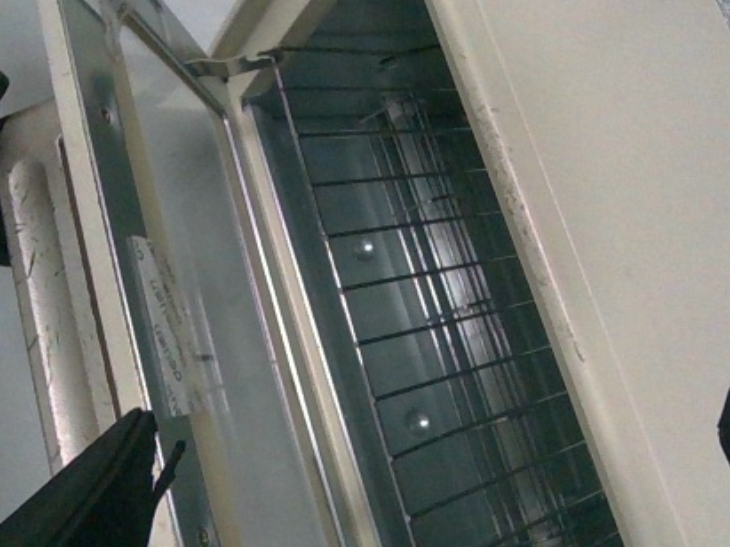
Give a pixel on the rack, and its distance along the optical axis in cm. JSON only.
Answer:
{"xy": [443, 336], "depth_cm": 38.2}

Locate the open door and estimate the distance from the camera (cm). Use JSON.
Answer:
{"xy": [167, 356], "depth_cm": 17.9}

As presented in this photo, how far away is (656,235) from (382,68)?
0.189 m

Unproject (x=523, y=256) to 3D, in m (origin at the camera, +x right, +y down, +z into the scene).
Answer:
(0.044, -0.005, 0.198)

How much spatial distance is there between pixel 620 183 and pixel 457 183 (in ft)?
0.626

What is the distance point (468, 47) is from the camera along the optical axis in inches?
8.34

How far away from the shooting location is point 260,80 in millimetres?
325

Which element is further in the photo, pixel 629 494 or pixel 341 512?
pixel 341 512

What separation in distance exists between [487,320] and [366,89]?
0.472 feet

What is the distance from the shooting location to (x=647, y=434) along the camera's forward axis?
0.194 m

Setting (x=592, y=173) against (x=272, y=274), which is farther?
(x=272, y=274)

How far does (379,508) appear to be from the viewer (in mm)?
310

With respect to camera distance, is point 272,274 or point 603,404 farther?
point 272,274

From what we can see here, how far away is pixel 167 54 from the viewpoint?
0.935 feet

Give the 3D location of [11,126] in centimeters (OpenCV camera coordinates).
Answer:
(-10.5, -4.4, 20.7)

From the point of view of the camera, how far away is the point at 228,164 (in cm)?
33.5

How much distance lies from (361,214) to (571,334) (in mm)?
206

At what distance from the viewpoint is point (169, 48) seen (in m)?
0.287

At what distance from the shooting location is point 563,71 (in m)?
0.234
